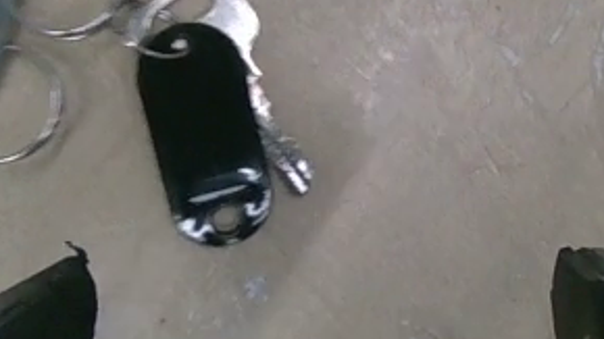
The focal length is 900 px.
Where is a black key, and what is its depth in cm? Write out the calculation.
Pixel: (190, 86)
Edge pixels: (181, 24), (228, 243)
Span in pixels = √((228 − 181)² + (243 − 24)²) = 224 px
Actual span ≈ 4.7 cm
Depth = focal length × actual span ÷ span in pixels = 900 × 4.7 ÷ 224 = 18.9 cm
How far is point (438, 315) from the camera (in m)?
0.214
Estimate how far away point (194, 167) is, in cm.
18.0
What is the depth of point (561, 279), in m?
0.148
